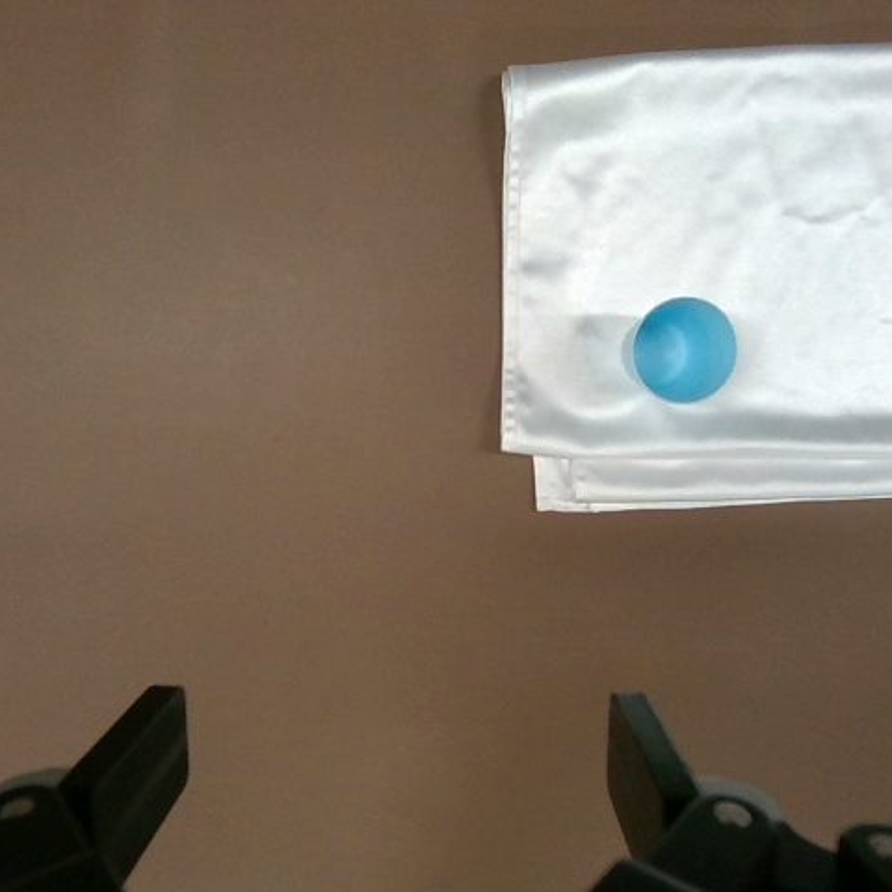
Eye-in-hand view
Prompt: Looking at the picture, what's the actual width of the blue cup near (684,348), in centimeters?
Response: 7.2 centimeters

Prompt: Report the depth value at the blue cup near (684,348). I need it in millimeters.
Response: 503 millimeters

